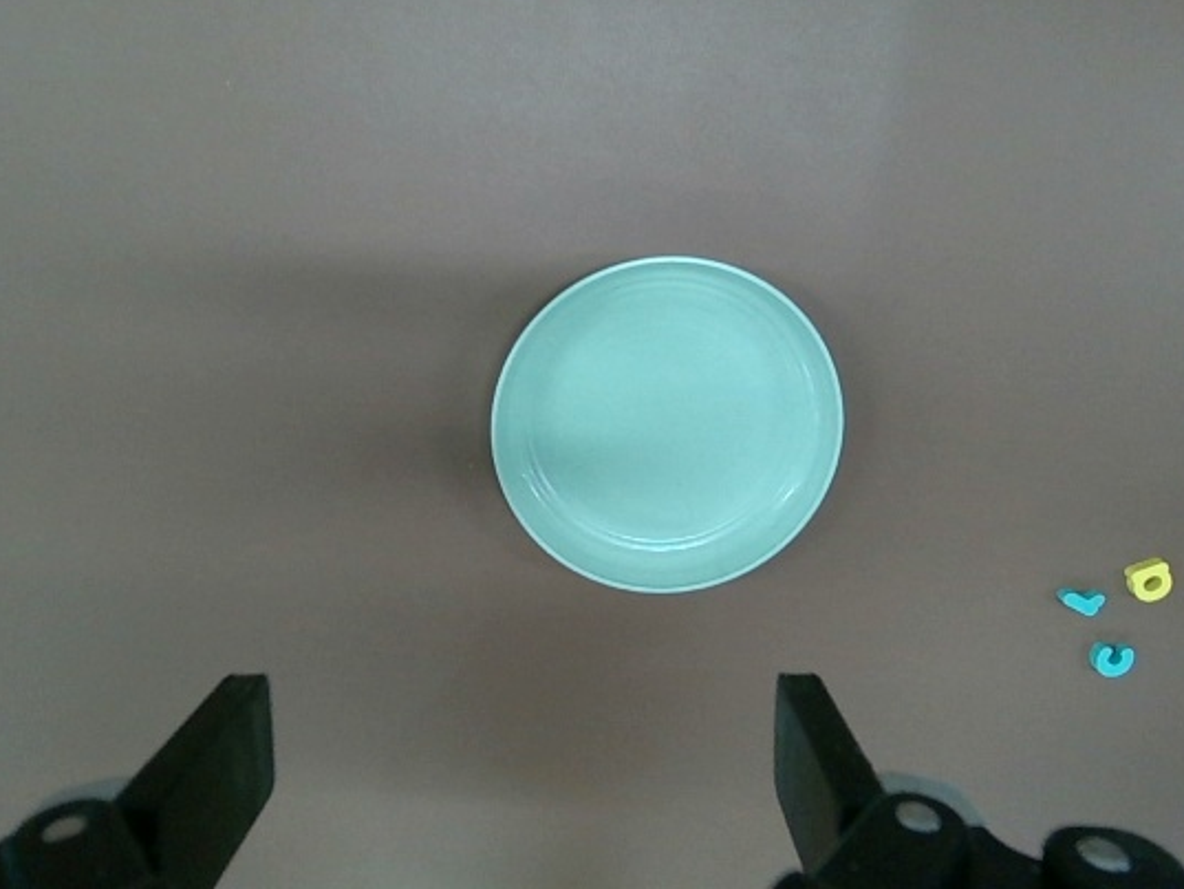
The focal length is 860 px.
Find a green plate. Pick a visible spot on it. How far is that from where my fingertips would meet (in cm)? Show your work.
Where the fingertips would meet: at (526, 692), depth ≈ 16.4 cm
Green plate: at (669, 415), depth ≈ 49.5 cm
Ahead = object depth − fingertip depth = 49.5 − 16.4 = 33.1 cm
Right of the fingertips ≈ 6.2 cm
Down from the fingertips ≈ -3.5 cm
Distance = √(ahead² + right² + down²) = √(33.1² + 6.2² + (-3.5)²) = 33.9 cm
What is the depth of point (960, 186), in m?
0.47
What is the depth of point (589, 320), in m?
0.48
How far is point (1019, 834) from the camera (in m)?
0.59
